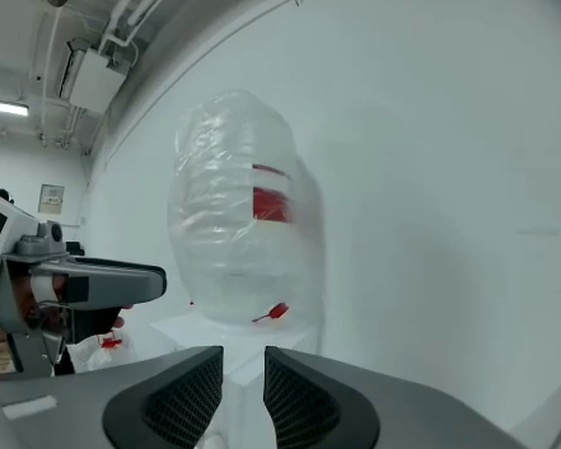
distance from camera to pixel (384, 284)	38.2 cm.
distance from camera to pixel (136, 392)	4.0 cm.
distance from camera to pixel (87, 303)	8.4 cm.
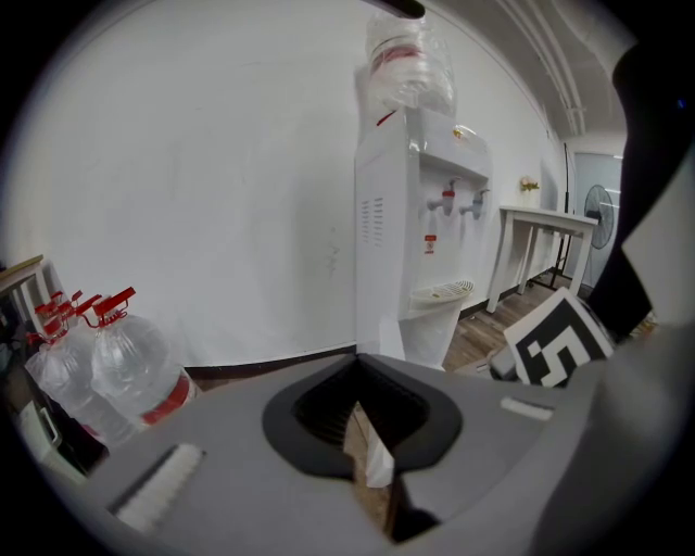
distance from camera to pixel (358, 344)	66.4 cm.
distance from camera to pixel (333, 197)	49.1 cm.
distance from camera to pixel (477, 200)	30.1 cm.
